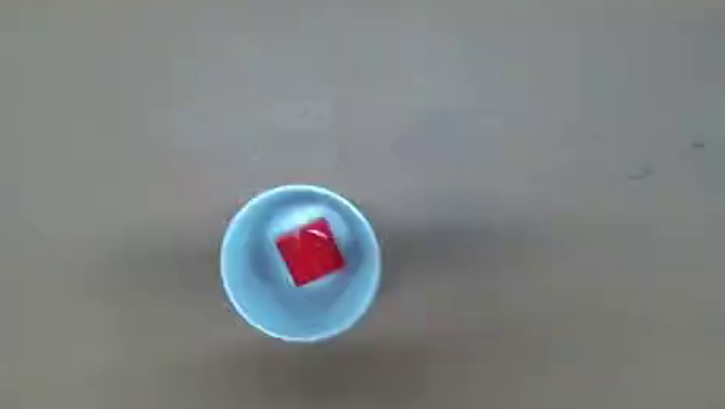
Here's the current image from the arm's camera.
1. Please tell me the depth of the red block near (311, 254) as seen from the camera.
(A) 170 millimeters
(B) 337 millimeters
B
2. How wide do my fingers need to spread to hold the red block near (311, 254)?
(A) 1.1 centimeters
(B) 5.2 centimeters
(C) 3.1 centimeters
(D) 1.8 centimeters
C
